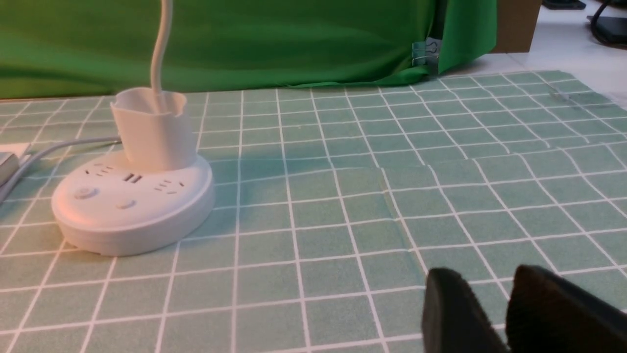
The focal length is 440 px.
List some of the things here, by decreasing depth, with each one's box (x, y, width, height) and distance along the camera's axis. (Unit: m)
brown cardboard box: [492, 0, 50, 53]; 0.732 m
green cloth: [0, 0, 496, 99]; 0.603 m
green cloth: [0, 71, 627, 282]; 0.390 m
white plastic cup: [111, 87, 85, 85]; 0.388 m
white round plastic base: [52, 151, 163, 105]; 0.360 m

